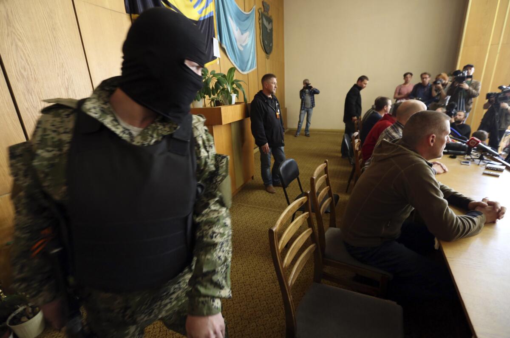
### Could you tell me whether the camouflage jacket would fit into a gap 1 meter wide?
yes

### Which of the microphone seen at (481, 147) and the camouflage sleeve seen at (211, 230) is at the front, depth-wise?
the camouflage sleeve

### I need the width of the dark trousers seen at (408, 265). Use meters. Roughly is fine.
approx. 0.3 meters

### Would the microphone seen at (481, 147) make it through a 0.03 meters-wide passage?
no

